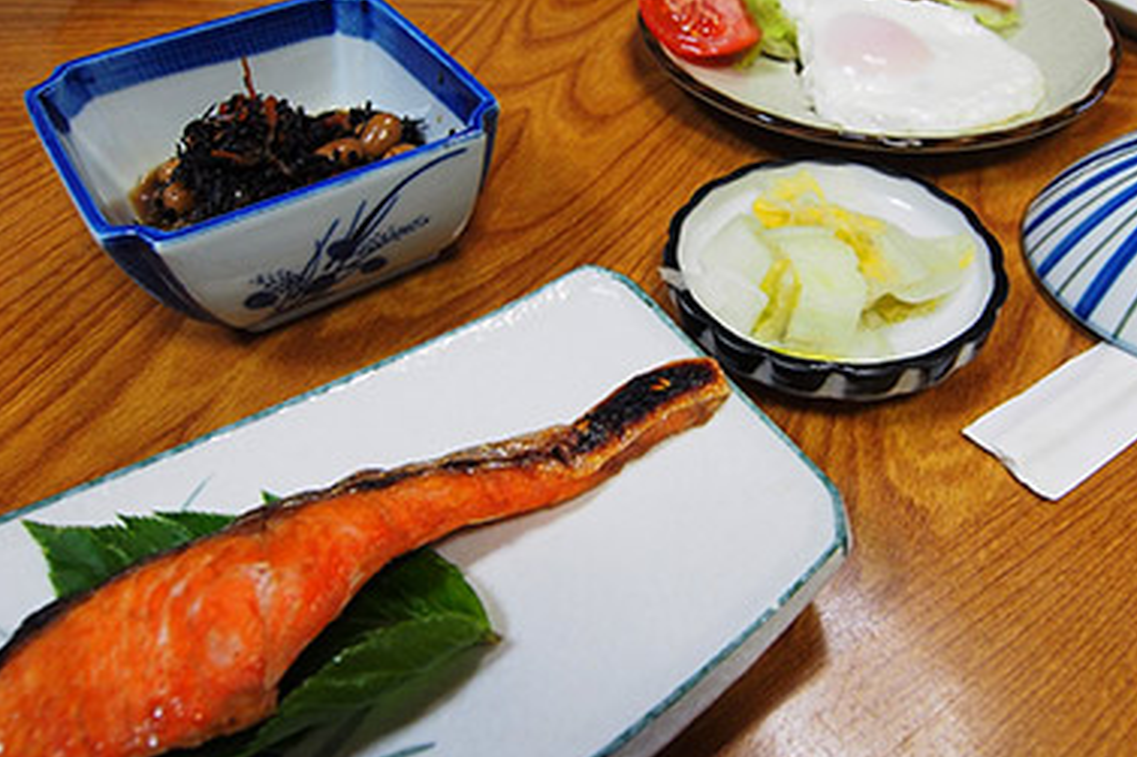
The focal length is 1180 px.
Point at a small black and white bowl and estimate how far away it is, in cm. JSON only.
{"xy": [906, 339], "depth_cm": 31.8}
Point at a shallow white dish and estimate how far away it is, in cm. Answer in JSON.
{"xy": [1041, 37], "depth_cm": 44.7}
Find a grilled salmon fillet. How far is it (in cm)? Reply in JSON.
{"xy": [266, 595], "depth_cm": 23.1}
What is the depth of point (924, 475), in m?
0.30
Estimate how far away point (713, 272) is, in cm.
32.4
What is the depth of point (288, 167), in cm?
32.7
